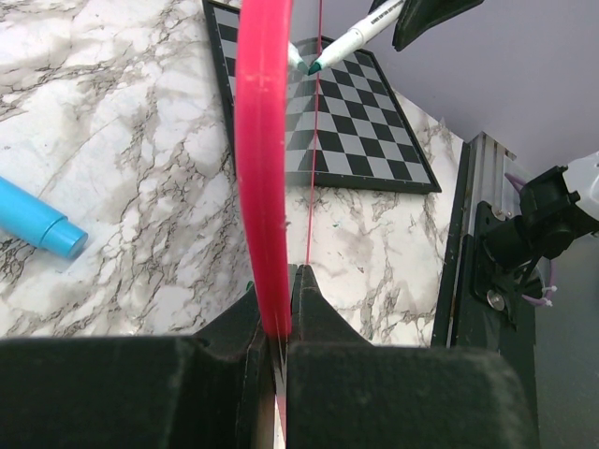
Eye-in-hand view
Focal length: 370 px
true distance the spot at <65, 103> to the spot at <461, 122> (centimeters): 68.6
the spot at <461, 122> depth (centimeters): 74.3
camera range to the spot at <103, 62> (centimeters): 41.0
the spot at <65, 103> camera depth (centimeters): 36.3
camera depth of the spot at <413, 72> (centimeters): 71.0
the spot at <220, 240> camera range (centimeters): 36.2
